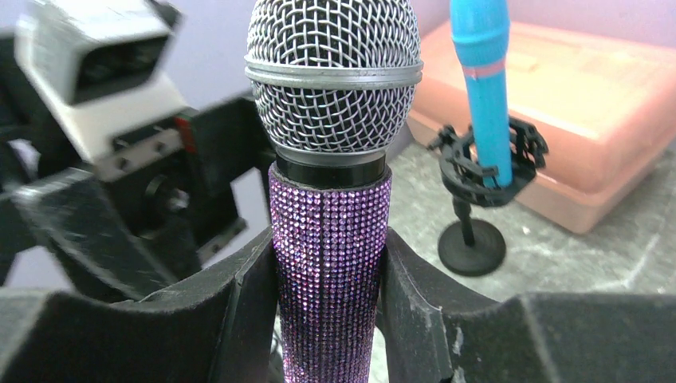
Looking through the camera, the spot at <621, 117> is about 408 millimetres away.
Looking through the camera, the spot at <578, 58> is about 487 millimetres away.
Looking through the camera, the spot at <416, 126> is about 727 millimetres away.
